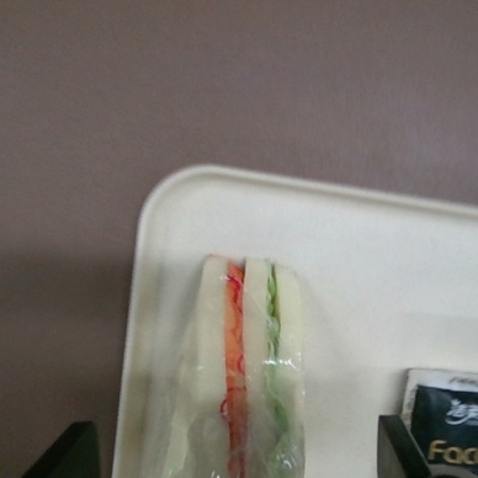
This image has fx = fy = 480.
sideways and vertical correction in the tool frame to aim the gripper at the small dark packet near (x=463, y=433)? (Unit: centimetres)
Shift 9.3 centimetres right and 4.6 centimetres down.
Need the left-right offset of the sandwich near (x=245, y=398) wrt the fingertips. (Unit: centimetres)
For the sandwich near (x=245, y=398): 1.4 centimetres left.
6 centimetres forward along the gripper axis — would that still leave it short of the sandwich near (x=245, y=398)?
No.
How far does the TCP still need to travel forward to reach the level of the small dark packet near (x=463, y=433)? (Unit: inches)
It's 3.0 inches.
